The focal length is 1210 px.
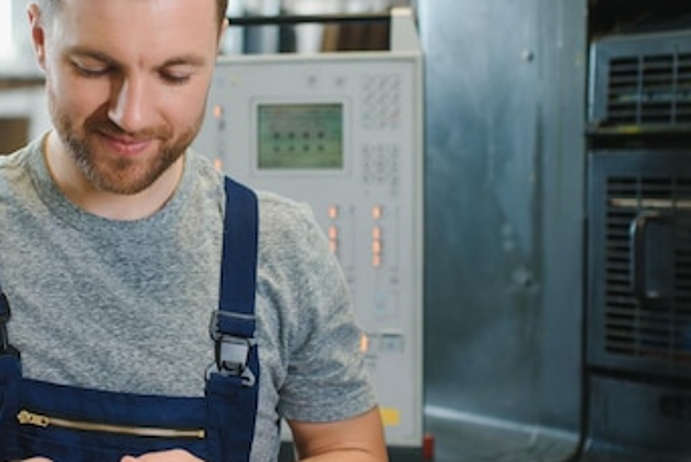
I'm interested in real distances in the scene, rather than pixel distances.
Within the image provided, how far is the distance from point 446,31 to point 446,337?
1.75 feet

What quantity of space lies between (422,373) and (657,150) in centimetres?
47

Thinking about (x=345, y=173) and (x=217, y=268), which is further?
(x=345, y=173)

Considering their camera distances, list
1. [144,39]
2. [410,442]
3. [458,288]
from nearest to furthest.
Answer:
[144,39] → [410,442] → [458,288]

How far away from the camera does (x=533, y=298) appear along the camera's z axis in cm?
199

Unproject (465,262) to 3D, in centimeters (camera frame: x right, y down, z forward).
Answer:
(20, 5, 210)

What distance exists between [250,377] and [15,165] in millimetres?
315

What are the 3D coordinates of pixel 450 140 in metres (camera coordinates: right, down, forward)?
(0.18, -0.16, 2.13)

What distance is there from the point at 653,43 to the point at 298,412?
2.84ft

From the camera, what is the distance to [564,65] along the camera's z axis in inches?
76.0

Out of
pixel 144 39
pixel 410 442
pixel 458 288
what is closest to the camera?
pixel 144 39

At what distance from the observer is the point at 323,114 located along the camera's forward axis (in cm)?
179

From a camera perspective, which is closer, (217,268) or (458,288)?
(217,268)

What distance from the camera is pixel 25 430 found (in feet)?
3.57

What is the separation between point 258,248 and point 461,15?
105 cm

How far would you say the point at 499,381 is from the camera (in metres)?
2.06

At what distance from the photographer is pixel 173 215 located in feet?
3.82

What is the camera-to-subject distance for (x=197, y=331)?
1.15 m

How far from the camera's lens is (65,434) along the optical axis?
3.60 feet

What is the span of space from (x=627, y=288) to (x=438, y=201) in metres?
0.41

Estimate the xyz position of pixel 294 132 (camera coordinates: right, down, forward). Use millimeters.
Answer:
(-76, -146, 1805)

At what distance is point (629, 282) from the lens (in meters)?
1.83

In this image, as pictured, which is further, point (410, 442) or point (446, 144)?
point (446, 144)
